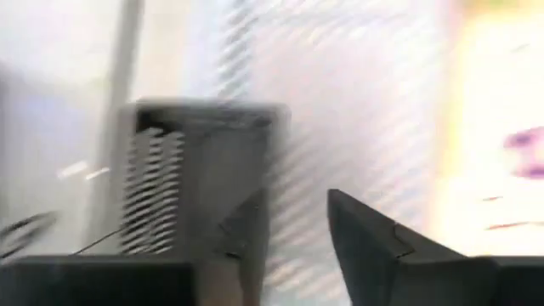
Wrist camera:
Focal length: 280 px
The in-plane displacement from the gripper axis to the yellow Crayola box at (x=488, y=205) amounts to 22.7 cm right and 10.0 cm down.
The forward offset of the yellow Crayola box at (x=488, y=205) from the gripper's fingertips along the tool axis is 17.0 cm.
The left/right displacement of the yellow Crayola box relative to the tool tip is 22.7 cm right.
